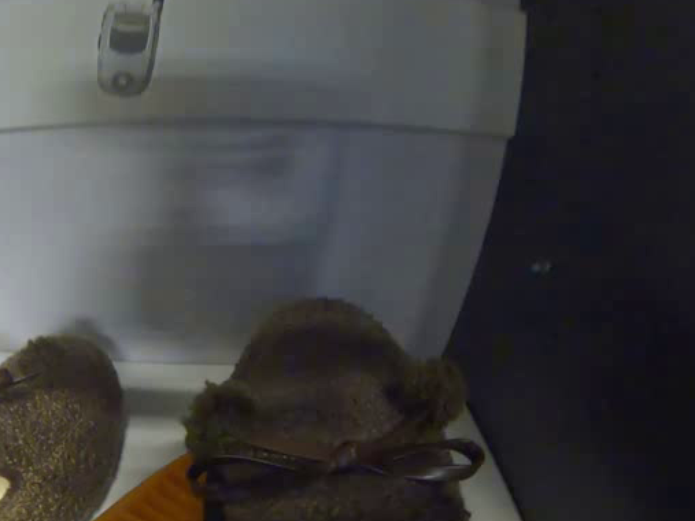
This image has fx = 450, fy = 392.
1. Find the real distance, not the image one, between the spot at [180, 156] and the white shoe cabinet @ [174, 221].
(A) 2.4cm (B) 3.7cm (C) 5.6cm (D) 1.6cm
(B) 3.7cm
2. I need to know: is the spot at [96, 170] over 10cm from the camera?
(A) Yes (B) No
(A) Yes
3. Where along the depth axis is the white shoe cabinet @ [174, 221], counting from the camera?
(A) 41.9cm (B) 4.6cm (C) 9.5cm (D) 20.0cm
(D) 20.0cm
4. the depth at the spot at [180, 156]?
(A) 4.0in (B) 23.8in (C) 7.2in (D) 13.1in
(C) 7.2in
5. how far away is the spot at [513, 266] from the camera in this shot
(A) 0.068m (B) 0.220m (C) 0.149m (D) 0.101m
(B) 0.220m
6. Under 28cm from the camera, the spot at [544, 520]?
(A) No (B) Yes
(B) Yes
